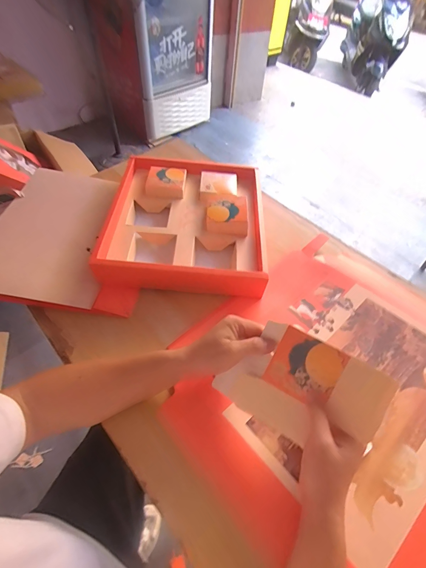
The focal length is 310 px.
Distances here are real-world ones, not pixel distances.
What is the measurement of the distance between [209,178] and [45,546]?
69.9cm

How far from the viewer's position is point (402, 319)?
55.8 centimetres

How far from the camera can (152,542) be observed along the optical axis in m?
0.916

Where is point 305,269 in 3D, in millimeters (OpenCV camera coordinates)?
(194, -31, 645)

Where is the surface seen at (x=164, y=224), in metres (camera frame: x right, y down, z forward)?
(-0.107, -0.131, 0.680)

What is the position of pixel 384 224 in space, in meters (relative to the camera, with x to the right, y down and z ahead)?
(1.116, -0.389, 2.006)

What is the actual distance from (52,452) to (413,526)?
1131mm

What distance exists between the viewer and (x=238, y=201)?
67.5 cm

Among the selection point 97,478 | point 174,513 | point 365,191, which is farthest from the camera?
point 365,191

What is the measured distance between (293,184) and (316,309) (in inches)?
71.08

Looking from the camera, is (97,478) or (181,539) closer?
(181,539)

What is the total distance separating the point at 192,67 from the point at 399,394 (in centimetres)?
251.8

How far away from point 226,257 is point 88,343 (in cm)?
31.4

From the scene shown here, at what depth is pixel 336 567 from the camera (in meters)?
0.312

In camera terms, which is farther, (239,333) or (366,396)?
(239,333)

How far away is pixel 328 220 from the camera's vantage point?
6.558ft

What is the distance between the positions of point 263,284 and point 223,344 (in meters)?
0.193

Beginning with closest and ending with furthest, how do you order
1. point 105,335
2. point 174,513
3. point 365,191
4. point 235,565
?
1. point 235,565
2. point 174,513
3. point 105,335
4. point 365,191

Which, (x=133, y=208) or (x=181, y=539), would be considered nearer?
(x=181, y=539)

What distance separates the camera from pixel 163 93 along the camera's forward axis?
216.1 cm

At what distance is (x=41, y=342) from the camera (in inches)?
53.46

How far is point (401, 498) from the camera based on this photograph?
0.398 metres

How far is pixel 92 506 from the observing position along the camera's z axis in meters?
0.587
